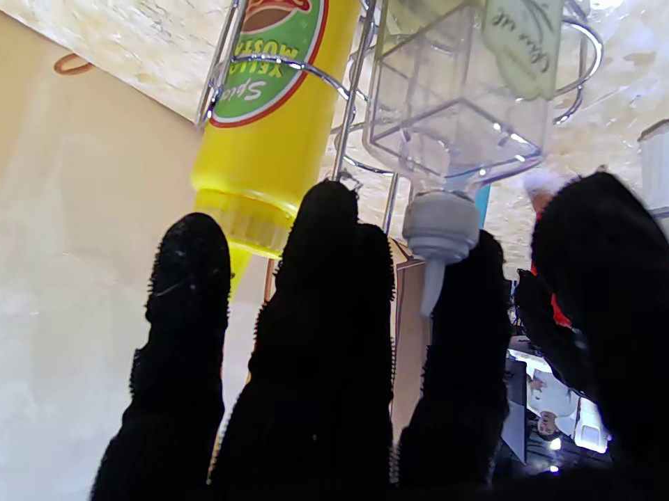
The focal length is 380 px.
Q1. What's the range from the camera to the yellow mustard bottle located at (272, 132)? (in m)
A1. The yellow mustard bottle located at (272, 132) sits about 0.131 m away.

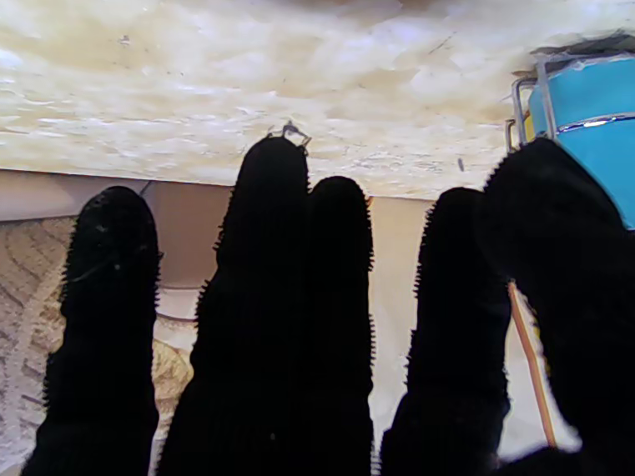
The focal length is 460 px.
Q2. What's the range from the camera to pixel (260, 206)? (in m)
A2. Pixel (260, 206) sits about 0.096 m away.

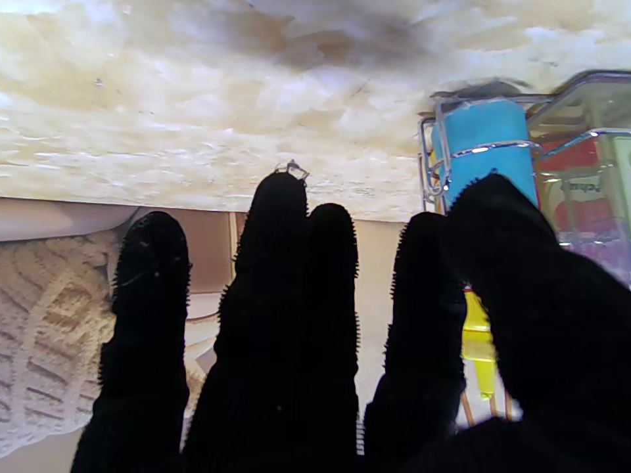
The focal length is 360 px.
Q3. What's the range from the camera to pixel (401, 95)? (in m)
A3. Pixel (401, 95) sits about 0.180 m away.

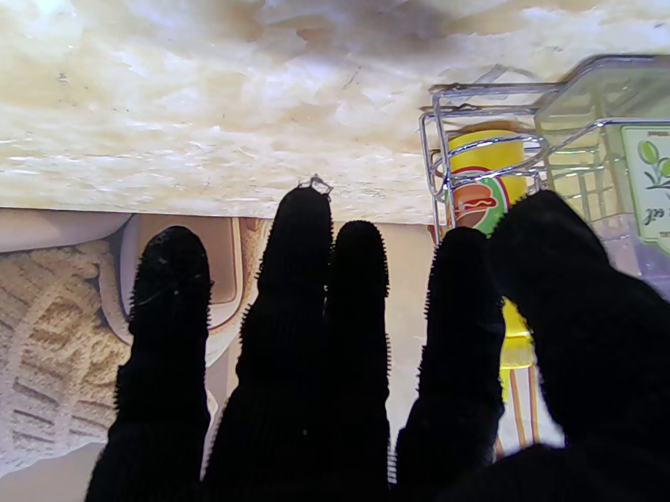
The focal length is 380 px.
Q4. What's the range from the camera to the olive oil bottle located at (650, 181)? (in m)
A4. The olive oil bottle located at (650, 181) sits about 0.147 m away.

